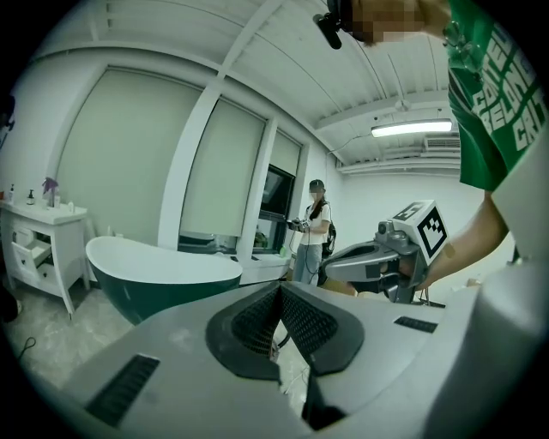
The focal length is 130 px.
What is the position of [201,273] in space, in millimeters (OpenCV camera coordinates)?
(-582, 416, 869)

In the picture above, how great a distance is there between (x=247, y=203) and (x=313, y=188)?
90.1cm

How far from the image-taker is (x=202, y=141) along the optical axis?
4.228 ft

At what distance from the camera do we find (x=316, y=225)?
1.349 m

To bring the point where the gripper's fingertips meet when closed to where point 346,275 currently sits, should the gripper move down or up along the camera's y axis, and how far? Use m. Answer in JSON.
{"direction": "down", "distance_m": 0.024}

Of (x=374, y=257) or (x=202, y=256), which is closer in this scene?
(x=374, y=257)

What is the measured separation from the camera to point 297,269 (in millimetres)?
1487

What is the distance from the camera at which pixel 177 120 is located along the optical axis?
105.2 centimetres

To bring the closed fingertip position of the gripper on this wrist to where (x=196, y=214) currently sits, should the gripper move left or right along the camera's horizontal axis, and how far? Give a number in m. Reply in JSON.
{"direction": "left", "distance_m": 0.956}

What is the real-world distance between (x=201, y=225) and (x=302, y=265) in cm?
128.2

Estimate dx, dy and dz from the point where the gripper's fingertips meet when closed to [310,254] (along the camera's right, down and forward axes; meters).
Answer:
(0.346, 0.321, 1.247)

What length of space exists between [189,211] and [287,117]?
6.534ft

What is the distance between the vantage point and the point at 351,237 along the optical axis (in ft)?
8.985

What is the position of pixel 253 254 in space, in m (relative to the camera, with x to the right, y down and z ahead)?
(-0.380, 0.552, 2.013)

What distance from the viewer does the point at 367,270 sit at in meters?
0.145

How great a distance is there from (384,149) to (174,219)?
359.7 cm

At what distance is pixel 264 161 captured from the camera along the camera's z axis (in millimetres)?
1647

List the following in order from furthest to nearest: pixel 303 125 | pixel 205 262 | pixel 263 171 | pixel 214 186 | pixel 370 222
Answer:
1. pixel 370 222
2. pixel 303 125
3. pixel 263 171
4. pixel 214 186
5. pixel 205 262

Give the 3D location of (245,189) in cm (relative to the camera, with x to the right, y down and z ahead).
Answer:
(-43.2, -40.9, 172.7)

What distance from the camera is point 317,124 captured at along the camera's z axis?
189.6 centimetres

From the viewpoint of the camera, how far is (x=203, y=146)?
1309 mm

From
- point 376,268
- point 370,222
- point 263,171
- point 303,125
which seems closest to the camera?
point 376,268

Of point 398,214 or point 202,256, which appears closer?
point 398,214

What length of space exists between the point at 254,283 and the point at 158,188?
1.699 meters

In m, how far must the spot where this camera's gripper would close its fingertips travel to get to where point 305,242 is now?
1.360

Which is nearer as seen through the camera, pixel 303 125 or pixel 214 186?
pixel 214 186

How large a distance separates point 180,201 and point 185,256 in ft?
1.802
